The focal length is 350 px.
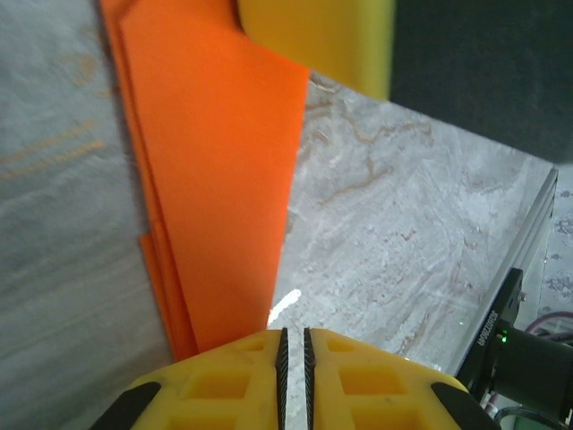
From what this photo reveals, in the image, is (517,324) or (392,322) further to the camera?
(517,324)

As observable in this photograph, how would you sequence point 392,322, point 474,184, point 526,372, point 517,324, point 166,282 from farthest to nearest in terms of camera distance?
1. point 517,324
2. point 526,372
3. point 474,184
4. point 392,322
5. point 166,282

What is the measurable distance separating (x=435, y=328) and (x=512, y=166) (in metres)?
0.17

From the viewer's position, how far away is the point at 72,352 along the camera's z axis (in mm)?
66

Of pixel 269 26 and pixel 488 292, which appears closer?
pixel 269 26

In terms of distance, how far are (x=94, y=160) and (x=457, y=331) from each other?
0.897 ft

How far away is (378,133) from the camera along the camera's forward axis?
130mm

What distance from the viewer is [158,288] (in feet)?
0.25

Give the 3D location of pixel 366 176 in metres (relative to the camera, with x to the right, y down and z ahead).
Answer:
(0.028, -0.014, 0.130)

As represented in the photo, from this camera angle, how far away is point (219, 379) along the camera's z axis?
6.9 centimetres

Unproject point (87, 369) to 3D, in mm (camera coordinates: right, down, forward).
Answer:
(-40, 30, 68)

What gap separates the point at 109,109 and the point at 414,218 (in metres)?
0.14

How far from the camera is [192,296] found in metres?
0.08

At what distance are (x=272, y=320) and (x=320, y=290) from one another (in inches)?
0.88

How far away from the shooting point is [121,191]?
0.219 ft

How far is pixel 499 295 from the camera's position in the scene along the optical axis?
0.34 metres

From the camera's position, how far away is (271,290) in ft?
0.33

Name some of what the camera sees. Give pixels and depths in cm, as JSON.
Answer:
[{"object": "paper", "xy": [215, 180], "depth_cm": 8.1}]
